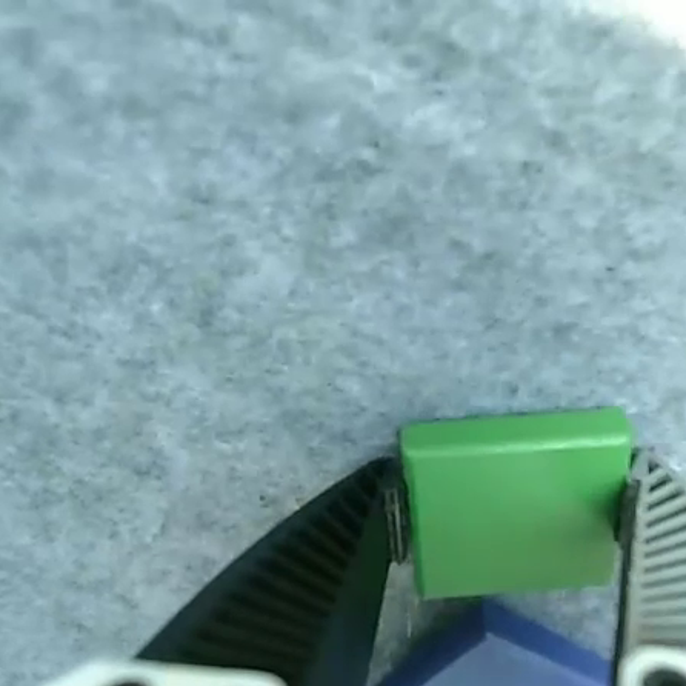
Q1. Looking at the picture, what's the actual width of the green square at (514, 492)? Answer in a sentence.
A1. A gripper closing on the green square at (514, 492) needs an opening of about 3.5 centimeters.

